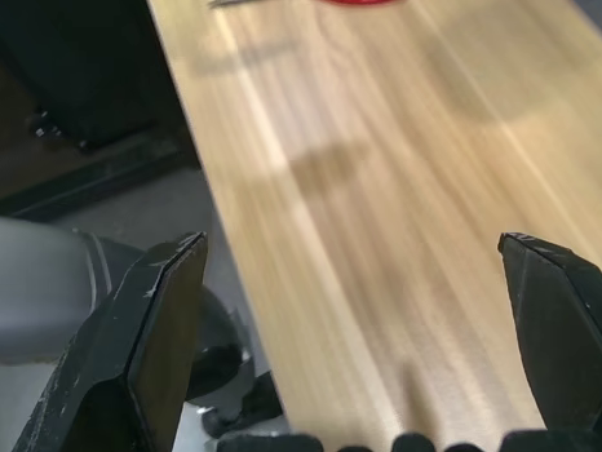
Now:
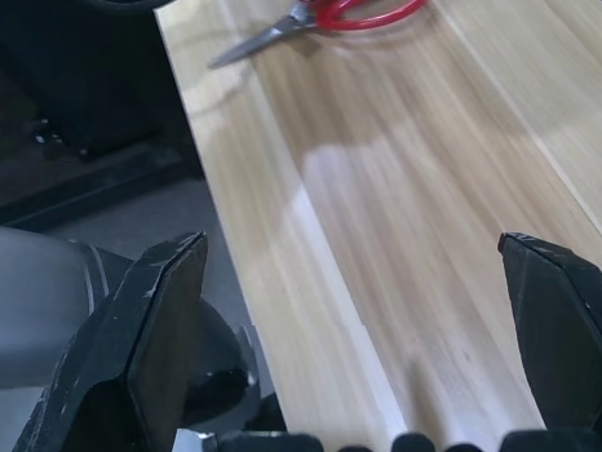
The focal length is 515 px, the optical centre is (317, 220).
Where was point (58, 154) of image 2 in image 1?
[58, 146]
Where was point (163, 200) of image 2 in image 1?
[161, 190]
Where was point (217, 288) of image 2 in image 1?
[215, 273]
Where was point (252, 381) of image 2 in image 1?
[247, 357]
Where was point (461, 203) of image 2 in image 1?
[434, 186]
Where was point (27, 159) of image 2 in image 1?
[28, 151]
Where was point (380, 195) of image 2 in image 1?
[360, 180]
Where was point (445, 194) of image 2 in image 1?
[419, 178]
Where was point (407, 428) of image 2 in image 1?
[383, 385]
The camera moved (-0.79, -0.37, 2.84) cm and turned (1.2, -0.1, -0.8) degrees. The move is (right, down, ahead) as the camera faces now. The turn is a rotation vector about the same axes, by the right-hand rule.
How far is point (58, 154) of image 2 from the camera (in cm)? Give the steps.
In image 1: (58, 146)
Lens distortion: small
Corrected for the turn = (58, 146) rotated by (-1.2, 0.1, 0.8) degrees = (61, 153)
Disparity in x = 61 - 58 = 3 px, too small to triangulate
Depth by eye ≈ 108.6 cm
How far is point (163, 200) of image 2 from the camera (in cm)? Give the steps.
In image 1: (161, 190)
Lens distortion: small
Corrected for the turn = (161, 190) rotated by (-1.2, 0.1, 0.8) degrees = (163, 199)
Disparity in y = 199 - 200 = -1 px, too small to triangulate
Depth by eye ≈ 102.8 cm
